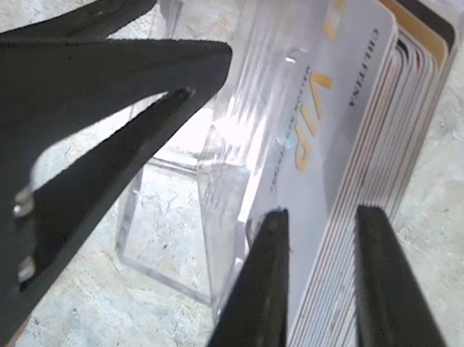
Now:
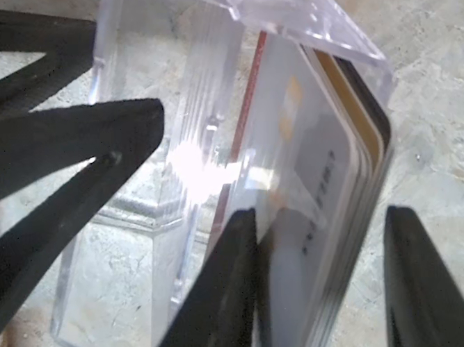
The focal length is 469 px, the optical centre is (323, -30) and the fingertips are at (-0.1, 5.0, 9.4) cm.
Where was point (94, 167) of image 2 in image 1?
[168, 100]
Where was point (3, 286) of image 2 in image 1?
[92, 198]
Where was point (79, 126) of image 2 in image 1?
[173, 56]
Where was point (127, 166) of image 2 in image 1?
[196, 103]
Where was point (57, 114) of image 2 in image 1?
[153, 43]
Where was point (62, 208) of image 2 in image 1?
[142, 133]
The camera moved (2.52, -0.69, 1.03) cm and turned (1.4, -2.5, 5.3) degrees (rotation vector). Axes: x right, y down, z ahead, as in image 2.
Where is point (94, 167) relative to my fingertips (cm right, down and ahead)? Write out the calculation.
Match in image 1: (168, 100)
Lens distortion: small
With the camera's turn undone = (168, 100) rotated by (-1.4, 2.5, -5.3) degrees = (202, 123)
Disparity in x = 202 − 94 = 108 px
Pixels from centre = 202 − 323 = -121 px
Depth = (focal length × move right − pixels from centre × move ahead) / disparity = (469 × 2.52 − (-121) × 1.03) / 108 = (1181.88 − (-124.63)) / 108 = 1306.51 / 108 = 12.1 cm
Right of the camera ≈ -5.8 cm
Down from the camera ≈ 4.7 cm
From the fingertips = (right, down, depth) − fingertips = (-5.8, 4.7, 12.1) − (-0.1, 5.0, 9.4) = (-5.7, -0.3, 2.7) cm
If I closed now, would that point be between the fingertips? no
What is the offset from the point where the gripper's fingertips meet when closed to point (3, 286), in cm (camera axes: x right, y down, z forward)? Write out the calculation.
Match in image 1: (92, 198)
Lens distortion: small
With the camera's turn undone = (92, 198) rotated by (-1.4, 2.5, -5.3) degrees = (136, 227)
Disparity in x = 136 − 3 = 133 px
Pixels from centre = 136 − 323 = -187 px
Depth = (focal length × move right − pixels from centre × move ahead) / disparity = (469 × 2.52 − (-187) × 1.03) / 133 = (1181.88 − (-192.61)) / 133 = 1374.49 / 133 = 10.3 cm
Right of the camera ≈ -7.0 cm
Down from the camera ≈ 6.5 cm
From the fingertips = (right, down, depth) − fingertips = (-7.0, 6.5, 10.3) − (-0.1, 5.0, 9.4) = (-6.9, 1.5, 0.9) cm
If I closed now, would that point be between the fingertips? no
